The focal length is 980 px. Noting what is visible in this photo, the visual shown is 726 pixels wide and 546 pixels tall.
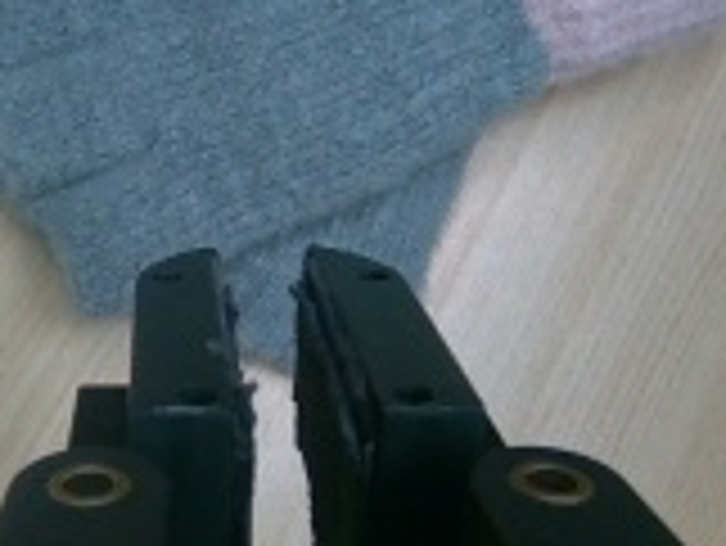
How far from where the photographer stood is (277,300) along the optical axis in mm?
185

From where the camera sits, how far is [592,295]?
21.3 cm

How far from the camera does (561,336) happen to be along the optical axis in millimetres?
209

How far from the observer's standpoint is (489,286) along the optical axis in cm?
20.5

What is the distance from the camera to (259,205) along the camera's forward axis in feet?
0.59

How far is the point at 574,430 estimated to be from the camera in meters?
0.21

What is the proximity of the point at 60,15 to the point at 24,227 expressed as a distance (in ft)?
0.13

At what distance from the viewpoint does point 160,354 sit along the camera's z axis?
0.09 m

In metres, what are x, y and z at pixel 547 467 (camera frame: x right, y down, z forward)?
(0.014, 0.016, 0.080)

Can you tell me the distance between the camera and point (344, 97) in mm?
190

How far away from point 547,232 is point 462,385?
12.9cm

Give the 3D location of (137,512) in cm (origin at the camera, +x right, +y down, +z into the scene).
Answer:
(-1.7, 1.8, 7.0)

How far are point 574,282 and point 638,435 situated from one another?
0.03 metres

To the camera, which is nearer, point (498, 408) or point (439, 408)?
point (439, 408)

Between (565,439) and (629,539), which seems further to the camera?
(565,439)

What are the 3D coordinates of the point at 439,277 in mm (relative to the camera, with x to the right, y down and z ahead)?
(14, 1, 202)

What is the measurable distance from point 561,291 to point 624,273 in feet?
0.05

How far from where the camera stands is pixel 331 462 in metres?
0.09

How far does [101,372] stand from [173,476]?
0.319 ft

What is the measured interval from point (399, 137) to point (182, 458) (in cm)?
12.2
